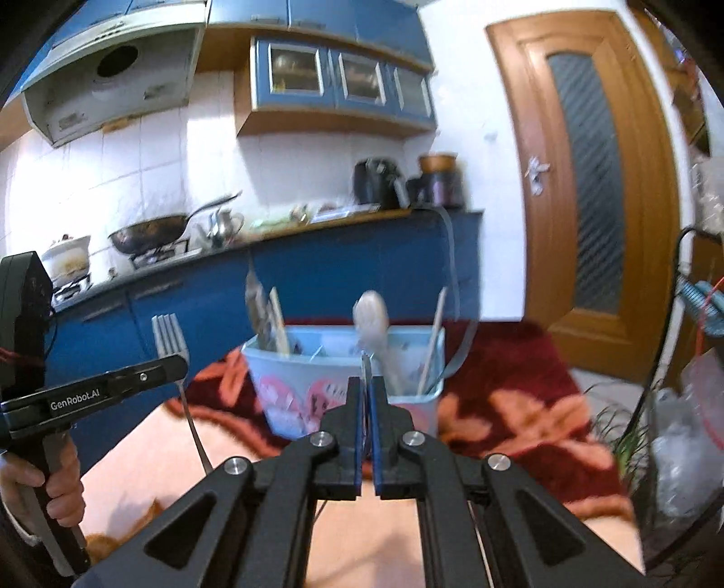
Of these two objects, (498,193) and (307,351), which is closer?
(307,351)

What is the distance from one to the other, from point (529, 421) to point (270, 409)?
0.28 meters

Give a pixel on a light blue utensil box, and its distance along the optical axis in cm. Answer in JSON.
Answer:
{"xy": [344, 367], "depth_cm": 21.8}

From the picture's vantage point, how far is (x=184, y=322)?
669mm

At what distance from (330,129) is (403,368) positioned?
56.91 inches

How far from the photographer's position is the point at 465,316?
59.57 inches

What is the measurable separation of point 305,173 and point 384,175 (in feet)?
1.38

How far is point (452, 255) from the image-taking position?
130.7cm

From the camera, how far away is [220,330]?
2.425ft

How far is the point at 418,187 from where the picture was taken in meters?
1.37

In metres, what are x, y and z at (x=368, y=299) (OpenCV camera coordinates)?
(0.005, -0.014, 0.265)

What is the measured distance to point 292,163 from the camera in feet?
4.03

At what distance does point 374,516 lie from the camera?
0.18 meters

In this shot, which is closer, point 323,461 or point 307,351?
point 323,461

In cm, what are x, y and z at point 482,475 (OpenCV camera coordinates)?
(3.4, 4.7, 6.5)

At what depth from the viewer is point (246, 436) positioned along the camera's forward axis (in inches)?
10.99

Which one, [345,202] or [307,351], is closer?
[307,351]

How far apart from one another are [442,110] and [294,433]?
1.79 metres
